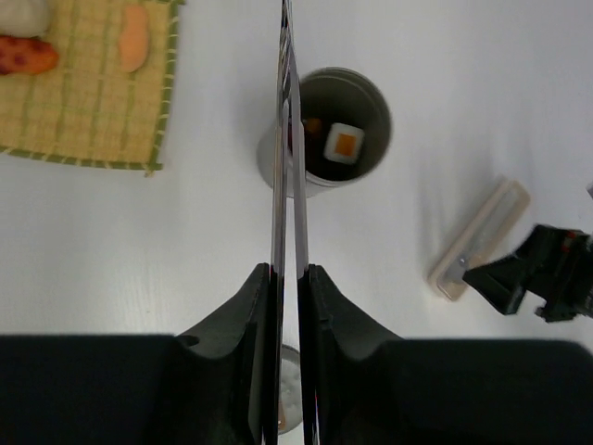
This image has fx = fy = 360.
Distance from the fingertips to the orange square at pixel <346, 141>: 26 cm.
Distance from the fingertips to the orange food at pixel <30, 56>: 41 cm.
